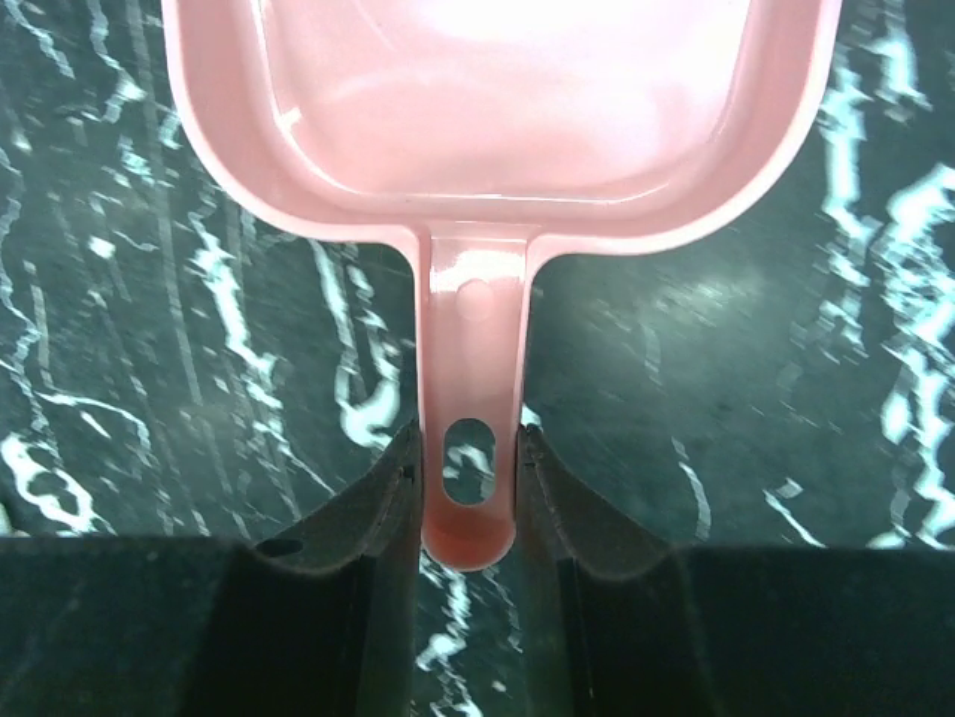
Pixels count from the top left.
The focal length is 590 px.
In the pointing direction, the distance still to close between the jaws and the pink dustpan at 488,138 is 63 mm.
